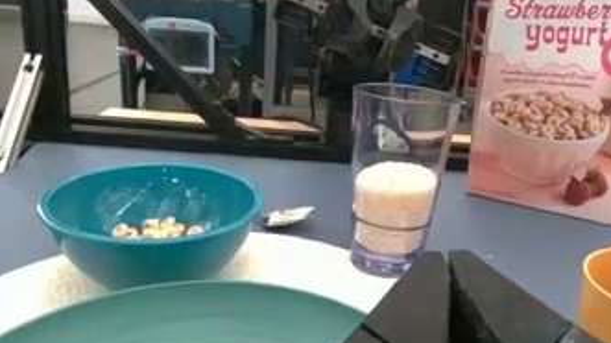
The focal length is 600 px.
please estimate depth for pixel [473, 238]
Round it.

55 cm.

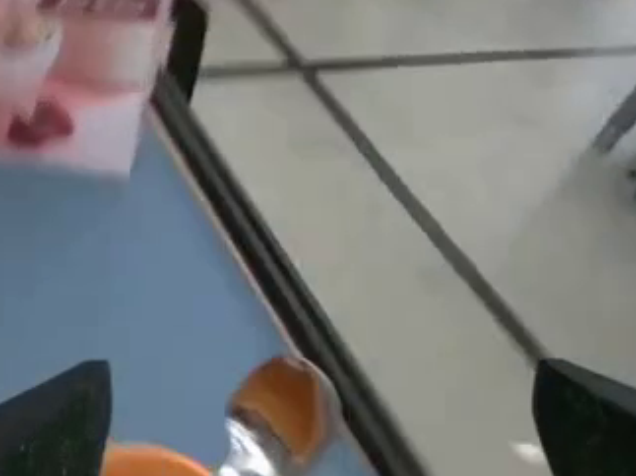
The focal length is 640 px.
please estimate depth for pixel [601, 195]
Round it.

234 cm.

